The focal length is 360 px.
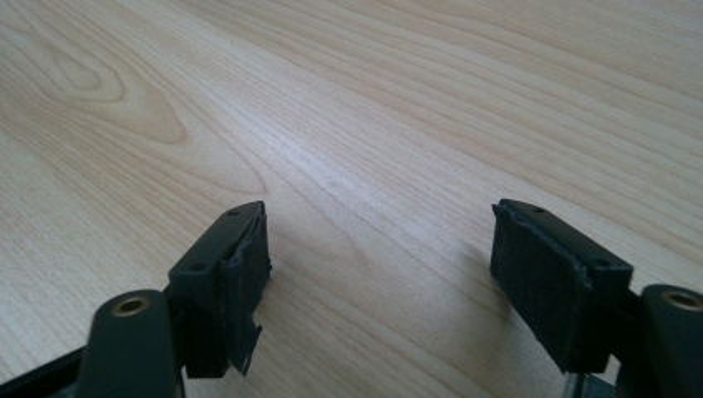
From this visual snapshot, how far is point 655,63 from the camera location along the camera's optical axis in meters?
0.152

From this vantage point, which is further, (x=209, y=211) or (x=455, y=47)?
(x=455, y=47)

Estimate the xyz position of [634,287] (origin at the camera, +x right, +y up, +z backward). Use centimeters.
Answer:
(8.2, -2.6, -10.3)

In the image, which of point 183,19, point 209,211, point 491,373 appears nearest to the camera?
point 491,373

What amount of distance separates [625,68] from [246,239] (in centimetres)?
16.9

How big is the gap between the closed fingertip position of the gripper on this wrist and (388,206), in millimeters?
7

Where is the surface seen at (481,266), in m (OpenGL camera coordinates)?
(0.039, -0.020, -0.107)

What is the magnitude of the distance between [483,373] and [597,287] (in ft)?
0.145

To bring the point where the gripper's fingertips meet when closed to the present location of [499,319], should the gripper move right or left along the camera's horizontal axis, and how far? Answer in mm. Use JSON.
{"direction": "right", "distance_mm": 32}

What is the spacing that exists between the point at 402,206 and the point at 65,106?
138mm

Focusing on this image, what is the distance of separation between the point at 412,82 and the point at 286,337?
0.108 meters

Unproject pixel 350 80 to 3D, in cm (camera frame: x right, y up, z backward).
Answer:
(0.0, 4.8, -14.8)

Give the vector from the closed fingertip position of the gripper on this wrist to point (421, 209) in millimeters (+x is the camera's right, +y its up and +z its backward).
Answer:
(14, 3, -5)

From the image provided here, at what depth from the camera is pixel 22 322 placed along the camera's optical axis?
100mm

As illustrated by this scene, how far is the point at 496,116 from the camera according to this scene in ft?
0.450

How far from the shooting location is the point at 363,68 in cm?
15.1

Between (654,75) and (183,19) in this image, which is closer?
(654,75)

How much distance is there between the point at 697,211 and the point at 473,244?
7.5 centimetres

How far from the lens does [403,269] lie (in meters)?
0.107

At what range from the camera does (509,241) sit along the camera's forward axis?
82 millimetres

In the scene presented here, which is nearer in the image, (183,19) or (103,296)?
(103,296)

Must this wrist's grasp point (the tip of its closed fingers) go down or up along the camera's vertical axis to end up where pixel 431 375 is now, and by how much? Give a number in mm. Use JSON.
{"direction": "down", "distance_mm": 39}

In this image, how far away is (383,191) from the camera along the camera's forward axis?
120mm

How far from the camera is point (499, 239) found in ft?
0.282

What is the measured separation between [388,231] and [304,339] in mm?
40

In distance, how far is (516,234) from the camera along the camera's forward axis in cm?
7.9

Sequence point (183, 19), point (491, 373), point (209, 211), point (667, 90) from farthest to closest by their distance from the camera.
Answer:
point (183, 19) > point (667, 90) > point (209, 211) > point (491, 373)
